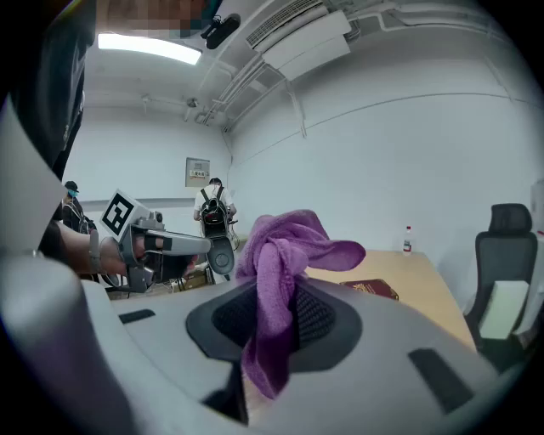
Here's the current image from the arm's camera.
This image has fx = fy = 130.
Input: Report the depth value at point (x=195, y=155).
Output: 2.29m
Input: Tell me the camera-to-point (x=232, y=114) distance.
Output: 2.31m
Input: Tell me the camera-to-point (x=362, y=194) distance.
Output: 1.07m
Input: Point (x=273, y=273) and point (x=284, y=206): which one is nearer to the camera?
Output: point (x=273, y=273)
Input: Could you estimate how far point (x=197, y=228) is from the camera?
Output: 2.28m
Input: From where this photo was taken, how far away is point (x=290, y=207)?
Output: 1.68m
